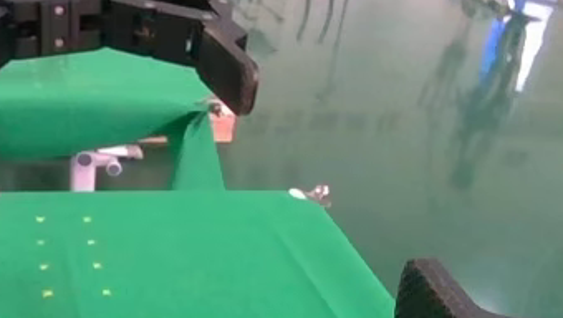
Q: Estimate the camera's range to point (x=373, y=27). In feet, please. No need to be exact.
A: 14
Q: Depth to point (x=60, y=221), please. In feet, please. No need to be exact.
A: 3
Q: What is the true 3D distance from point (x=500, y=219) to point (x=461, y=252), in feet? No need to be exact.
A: 1
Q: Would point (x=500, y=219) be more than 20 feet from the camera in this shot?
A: No
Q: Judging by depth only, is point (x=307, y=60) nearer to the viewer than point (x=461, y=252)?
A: No
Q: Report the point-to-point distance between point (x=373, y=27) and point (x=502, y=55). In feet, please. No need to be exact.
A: 2
